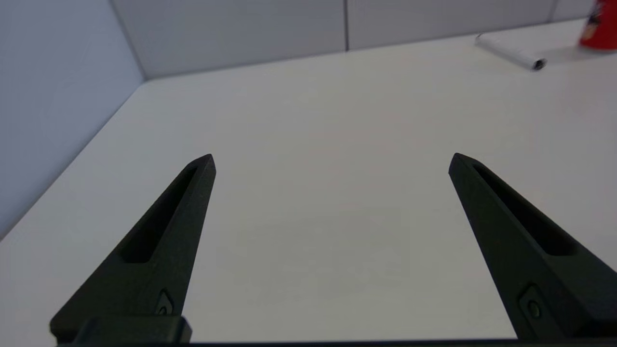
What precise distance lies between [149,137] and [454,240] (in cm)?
40.0

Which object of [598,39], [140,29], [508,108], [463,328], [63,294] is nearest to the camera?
[463,328]

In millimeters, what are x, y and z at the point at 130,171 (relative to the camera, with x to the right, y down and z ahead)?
(-218, -7, 368)

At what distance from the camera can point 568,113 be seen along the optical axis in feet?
1.16

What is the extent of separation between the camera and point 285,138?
1.270 ft

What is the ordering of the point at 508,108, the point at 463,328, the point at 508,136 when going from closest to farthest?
the point at 463,328, the point at 508,136, the point at 508,108

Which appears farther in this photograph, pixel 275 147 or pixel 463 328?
pixel 275 147

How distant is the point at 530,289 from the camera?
0.251 feet

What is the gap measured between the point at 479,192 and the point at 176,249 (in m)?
0.09

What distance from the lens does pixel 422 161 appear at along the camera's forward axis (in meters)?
0.32

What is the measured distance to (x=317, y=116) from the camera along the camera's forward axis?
42.1 centimetres

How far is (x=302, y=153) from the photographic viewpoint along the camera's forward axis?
0.35 meters

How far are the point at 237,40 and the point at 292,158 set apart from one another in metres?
0.35

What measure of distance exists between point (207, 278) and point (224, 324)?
43 millimetres

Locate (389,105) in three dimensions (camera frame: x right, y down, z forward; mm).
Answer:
(104, -98, 422)

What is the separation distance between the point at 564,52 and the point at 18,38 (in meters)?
0.74

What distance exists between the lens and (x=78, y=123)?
1.396ft

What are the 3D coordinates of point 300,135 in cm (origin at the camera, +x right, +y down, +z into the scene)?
(-1.6, -5.2, 38.7)

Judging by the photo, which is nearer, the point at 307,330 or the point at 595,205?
the point at 307,330

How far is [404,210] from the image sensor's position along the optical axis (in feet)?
0.88

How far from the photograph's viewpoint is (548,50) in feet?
1.65

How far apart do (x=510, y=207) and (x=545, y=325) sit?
32 millimetres

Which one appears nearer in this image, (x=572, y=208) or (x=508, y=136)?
(x=572, y=208)
